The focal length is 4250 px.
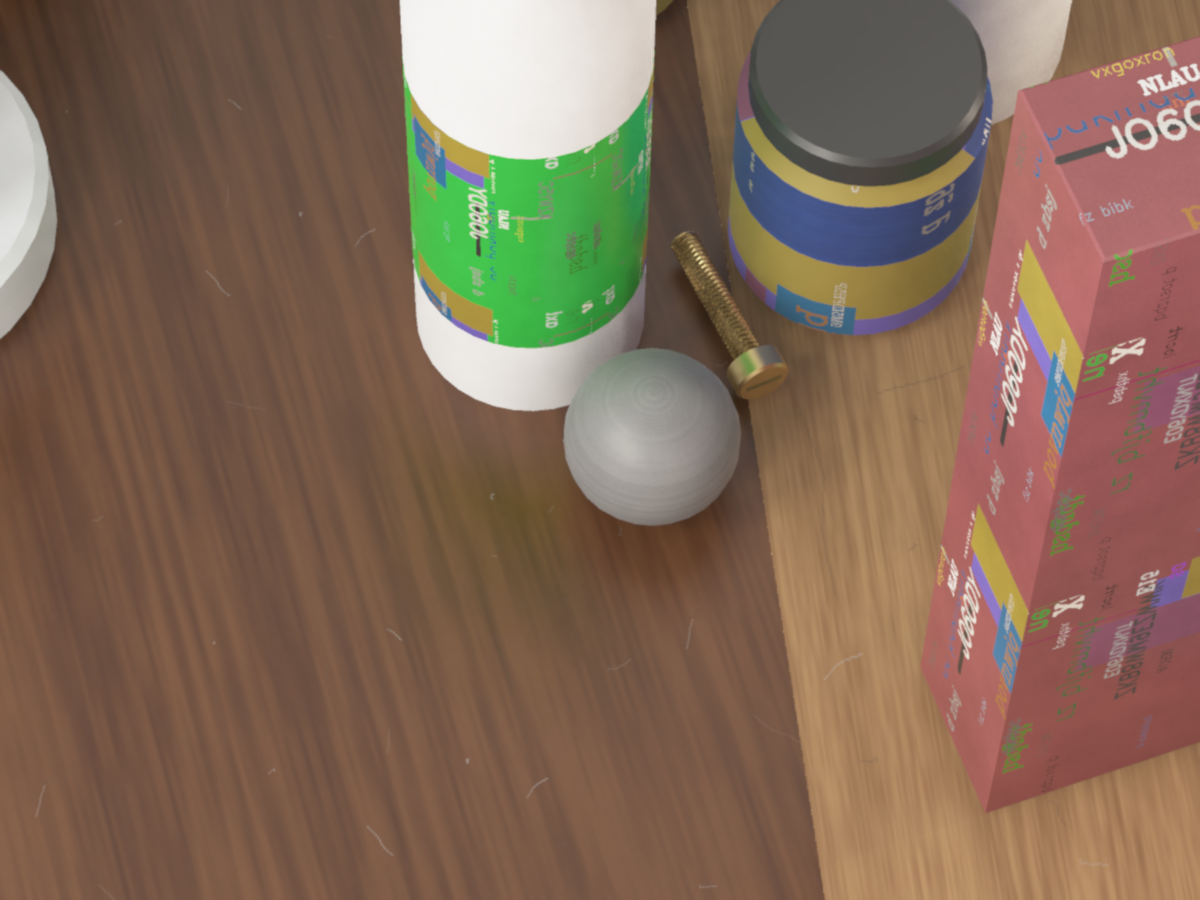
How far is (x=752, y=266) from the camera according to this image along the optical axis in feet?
4.60

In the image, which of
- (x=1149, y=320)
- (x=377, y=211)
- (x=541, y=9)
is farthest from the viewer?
(x=377, y=211)

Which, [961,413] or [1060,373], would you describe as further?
[961,413]

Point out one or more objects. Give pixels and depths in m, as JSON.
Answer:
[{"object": "ball", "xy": [652, 437], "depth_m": 1.332}, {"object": "bolt", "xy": [749, 357], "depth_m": 1.386}]

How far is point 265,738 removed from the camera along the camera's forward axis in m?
1.34

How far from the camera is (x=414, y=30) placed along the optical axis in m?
1.25

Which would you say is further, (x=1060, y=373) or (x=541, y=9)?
(x=541, y=9)

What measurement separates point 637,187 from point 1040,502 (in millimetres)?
213

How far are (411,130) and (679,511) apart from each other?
0.497ft

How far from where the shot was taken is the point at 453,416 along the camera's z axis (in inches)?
54.97

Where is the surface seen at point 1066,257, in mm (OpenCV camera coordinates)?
(118, -49, 1072)

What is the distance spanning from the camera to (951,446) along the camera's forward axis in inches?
54.79

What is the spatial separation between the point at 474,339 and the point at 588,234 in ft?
0.24

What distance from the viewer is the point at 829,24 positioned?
1.35 metres

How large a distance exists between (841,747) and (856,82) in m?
0.21

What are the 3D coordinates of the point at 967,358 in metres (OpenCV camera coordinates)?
(0.122, -0.030, 1.408)

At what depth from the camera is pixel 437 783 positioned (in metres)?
1.33

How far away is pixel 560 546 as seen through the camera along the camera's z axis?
4.504 ft
